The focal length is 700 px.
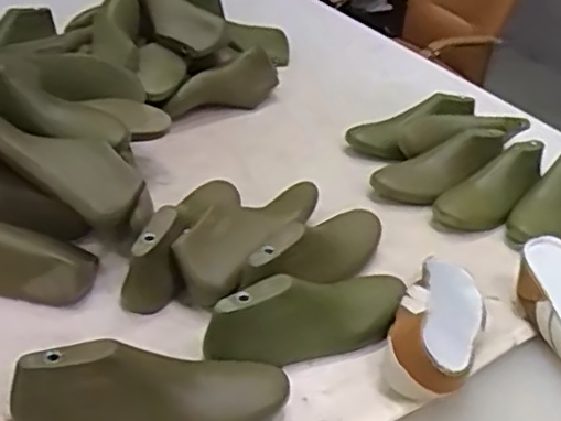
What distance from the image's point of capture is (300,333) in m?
0.820

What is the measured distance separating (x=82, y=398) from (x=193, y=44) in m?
0.711

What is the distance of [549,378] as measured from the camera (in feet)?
2.750

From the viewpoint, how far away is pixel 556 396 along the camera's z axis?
815mm

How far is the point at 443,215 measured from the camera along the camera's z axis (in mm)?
1095

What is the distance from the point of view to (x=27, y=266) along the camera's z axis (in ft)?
2.723

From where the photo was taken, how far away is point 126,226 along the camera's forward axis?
2.992 ft

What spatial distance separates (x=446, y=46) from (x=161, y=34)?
1.199 meters

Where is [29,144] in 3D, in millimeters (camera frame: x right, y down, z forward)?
(-311, -81, 878)

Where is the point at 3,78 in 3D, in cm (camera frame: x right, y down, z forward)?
(-35.6, -17.0, 91.3)

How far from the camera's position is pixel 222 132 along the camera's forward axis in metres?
1.187

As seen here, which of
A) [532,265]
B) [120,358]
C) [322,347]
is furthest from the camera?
[532,265]

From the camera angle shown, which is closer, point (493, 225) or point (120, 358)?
point (120, 358)

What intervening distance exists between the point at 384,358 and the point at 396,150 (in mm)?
473

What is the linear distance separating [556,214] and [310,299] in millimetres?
529

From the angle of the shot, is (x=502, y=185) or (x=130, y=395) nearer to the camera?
(x=130, y=395)

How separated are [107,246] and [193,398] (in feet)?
1.035

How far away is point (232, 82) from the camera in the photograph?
4.169 ft

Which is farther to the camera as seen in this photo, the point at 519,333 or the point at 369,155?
the point at 369,155

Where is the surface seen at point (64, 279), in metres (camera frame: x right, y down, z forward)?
(-0.255, 0.081, 0.835)

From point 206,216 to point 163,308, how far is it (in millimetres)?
124

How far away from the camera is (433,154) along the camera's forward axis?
1.160m

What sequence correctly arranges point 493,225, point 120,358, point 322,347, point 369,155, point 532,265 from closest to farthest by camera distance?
point 120,358 < point 322,347 < point 532,265 < point 493,225 < point 369,155
